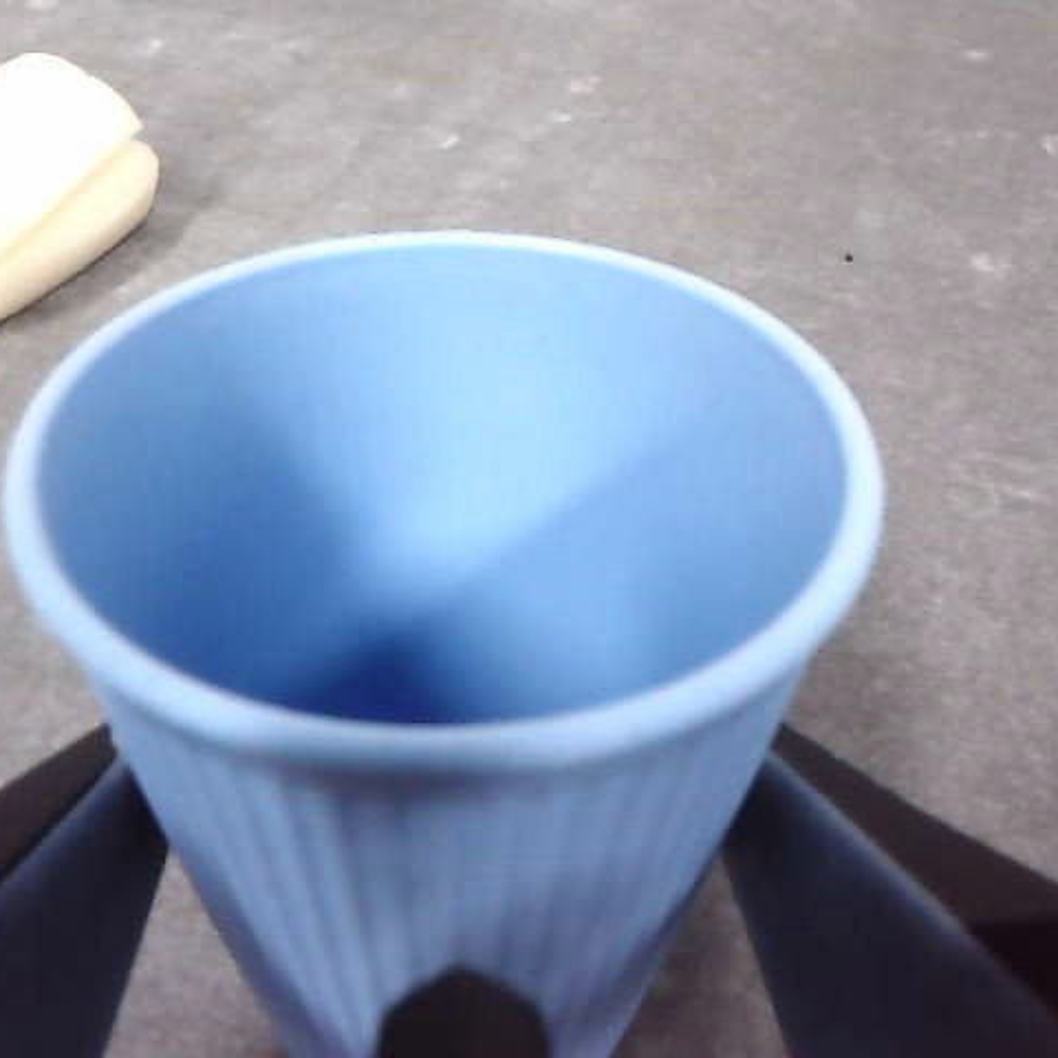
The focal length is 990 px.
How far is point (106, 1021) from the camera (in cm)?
10.7
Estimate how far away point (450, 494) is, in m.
0.128
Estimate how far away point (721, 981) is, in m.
0.163
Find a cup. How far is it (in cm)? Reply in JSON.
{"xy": [452, 554], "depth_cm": 13.3}
